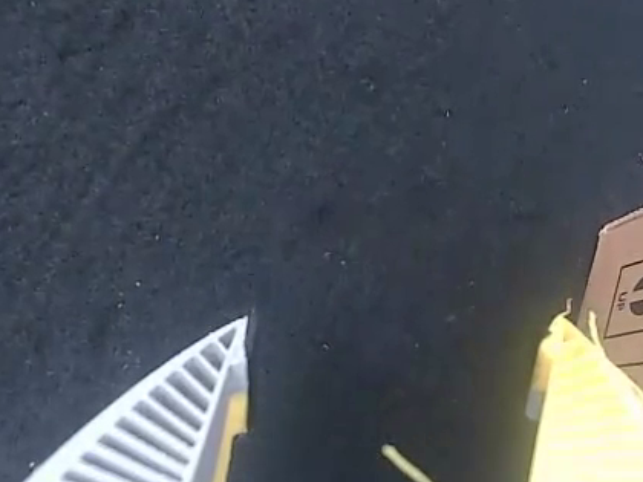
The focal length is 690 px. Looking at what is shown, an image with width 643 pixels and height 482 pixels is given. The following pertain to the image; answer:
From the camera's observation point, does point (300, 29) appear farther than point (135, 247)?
Yes

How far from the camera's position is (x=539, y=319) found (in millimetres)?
202

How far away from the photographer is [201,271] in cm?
17.8

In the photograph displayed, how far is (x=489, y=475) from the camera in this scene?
18.5 cm

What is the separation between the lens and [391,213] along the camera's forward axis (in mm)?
197

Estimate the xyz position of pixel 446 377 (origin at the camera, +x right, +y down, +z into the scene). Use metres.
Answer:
(0.034, 0.037, 0.189)

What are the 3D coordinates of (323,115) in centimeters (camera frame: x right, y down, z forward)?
(0.1, -3.6, 20.0)

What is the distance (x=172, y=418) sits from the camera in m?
0.103

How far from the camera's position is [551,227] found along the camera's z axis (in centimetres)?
21.1

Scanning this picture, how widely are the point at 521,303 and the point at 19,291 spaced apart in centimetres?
13.4

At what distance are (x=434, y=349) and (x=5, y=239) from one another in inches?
4.42

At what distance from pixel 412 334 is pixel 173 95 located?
0.091 m

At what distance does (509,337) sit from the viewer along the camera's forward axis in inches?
7.77

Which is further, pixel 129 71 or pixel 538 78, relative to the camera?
pixel 538 78

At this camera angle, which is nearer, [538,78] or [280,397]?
[280,397]

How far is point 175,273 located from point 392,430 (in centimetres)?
6.9

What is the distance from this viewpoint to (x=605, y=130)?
227 mm

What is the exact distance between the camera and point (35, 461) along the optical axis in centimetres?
15.8

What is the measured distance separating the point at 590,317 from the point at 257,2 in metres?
0.131

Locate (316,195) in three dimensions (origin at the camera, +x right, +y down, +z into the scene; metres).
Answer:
(-0.001, -0.013, 0.192)

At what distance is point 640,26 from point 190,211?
0.172 metres
